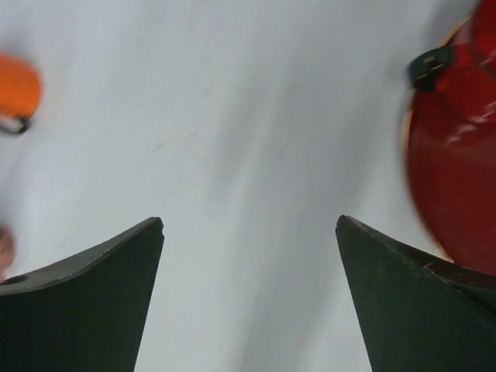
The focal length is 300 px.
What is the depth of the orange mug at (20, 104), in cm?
42.3
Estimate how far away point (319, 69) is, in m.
0.31
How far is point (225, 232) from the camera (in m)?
0.33
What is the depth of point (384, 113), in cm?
29.0
